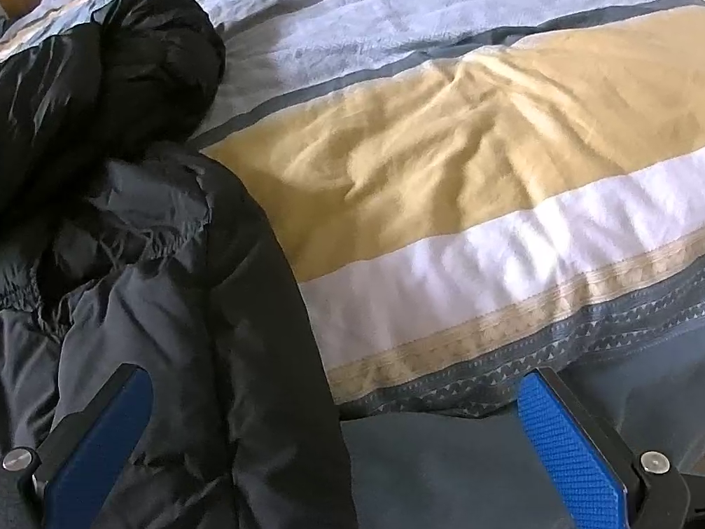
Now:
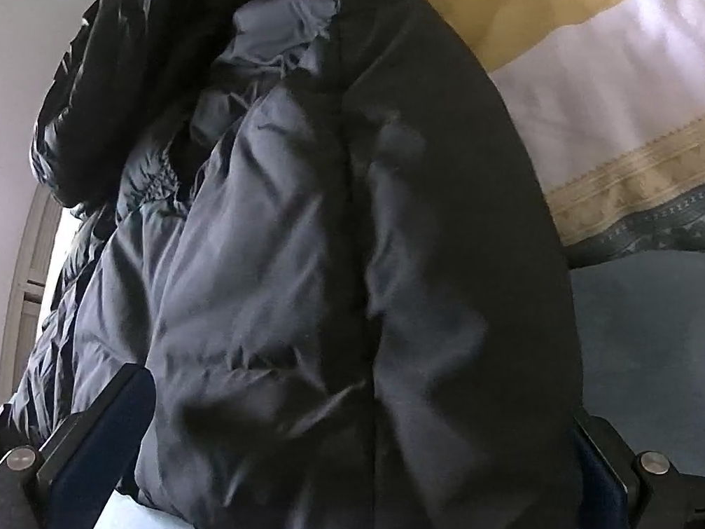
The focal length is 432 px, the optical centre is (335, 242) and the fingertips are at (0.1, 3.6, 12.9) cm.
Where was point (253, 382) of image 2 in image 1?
[153, 474]
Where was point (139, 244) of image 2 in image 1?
out of view
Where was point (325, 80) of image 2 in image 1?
[196, 278]
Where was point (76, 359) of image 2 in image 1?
out of view
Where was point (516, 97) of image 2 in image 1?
[315, 306]
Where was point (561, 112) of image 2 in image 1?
[343, 320]
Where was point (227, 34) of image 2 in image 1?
[98, 170]
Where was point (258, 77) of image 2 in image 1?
[124, 234]
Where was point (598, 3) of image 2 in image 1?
[387, 245]
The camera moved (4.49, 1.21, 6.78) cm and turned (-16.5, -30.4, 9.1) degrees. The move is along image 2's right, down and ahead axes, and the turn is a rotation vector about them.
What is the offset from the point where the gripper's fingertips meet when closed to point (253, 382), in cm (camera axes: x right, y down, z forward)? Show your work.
Same point in image 1: (153, 474)
Lens distortion: too large to triangulate
Depth: about 9.7 cm
Right of the camera: about -1.9 cm
Down from the camera: about 3.3 cm
From the fingertips = (right, down, depth) - fingertips = (-1.9, 3.3, 9.7) - (0.1, 3.6, 12.9) = (-2.0, -0.3, -3.2) cm
Would the fingertips close on that exact spot? maybe
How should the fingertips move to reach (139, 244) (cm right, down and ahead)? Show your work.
Same point in image 1: out of view, so can't triangulate
Depth: about 23.8 cm
Right of the camera: about -11.7 cm
Down from the camera: about 0.1 cm
From the fingertips = (right, down, depth) - fingertips = (-11.7, 0.1, 23.8) - (0.1, 3.6, 12.9) = (-11.8, -3.5, 10.9) cm
Would the fingertips close on that exact spot? no
